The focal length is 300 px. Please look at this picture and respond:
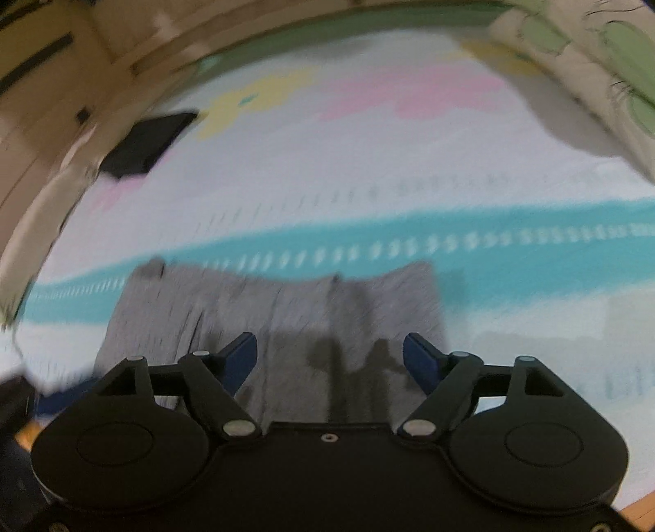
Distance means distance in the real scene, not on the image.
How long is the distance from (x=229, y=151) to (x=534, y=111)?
49.7cm

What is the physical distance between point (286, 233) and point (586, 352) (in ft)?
0.97

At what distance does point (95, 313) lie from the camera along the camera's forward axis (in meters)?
0.35

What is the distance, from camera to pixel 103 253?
0.43 m

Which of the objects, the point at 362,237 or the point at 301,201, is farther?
the point at 301,201

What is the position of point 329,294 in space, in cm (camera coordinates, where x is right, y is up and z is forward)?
(-0.4, -1.0, 24.0)

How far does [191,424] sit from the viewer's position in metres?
0.06

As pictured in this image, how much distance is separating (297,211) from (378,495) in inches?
12.22

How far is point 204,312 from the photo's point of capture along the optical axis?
0.27 metres

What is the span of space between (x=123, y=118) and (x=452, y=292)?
1142mm

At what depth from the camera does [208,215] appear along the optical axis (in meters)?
0.38

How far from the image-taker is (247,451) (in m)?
0.05

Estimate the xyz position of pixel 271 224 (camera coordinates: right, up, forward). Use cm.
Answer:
(-6.9, 6.2, 32.8)

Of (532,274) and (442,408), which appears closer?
(442,408)

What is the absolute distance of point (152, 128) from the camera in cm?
62.7

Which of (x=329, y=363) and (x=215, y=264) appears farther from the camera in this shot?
(x=215, y=264)

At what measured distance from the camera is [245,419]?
62 millimetres
